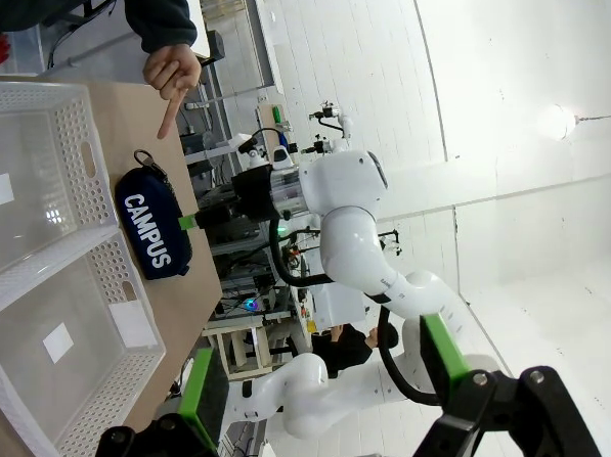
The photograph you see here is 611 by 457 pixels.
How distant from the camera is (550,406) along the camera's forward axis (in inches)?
2.80

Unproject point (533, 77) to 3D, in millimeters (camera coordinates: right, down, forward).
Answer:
(2265, -1508, 2987)

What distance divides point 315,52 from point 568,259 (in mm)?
3599

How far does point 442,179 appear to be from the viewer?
346.4 cm

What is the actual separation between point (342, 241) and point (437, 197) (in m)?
3.27

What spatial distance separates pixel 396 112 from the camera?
329.1cm

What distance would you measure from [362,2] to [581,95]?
2.47m

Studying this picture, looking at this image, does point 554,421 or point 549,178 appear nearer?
point 554,421

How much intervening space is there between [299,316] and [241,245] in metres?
0.57

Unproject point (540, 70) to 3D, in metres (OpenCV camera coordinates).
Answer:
(2.352, -1.590, 2.951)

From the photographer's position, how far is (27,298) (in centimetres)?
36.2

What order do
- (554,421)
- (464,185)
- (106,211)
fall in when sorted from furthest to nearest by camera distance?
(464,185), (106,211), (554,421)

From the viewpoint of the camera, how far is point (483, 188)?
344.6 centimetres

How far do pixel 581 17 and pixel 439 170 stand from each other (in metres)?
2.45

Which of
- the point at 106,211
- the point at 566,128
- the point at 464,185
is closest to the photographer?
the point at 106,211

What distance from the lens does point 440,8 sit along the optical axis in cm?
289.0

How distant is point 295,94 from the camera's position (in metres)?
3.31

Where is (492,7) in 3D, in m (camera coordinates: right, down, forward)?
(1.805, -2.130, 2.809)

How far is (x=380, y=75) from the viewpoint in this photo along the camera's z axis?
3.18 m

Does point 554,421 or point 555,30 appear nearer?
point 554,421

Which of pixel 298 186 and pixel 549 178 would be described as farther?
pixel 549 178

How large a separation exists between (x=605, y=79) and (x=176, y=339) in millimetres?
4531

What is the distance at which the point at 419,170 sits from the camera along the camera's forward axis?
3457 mm
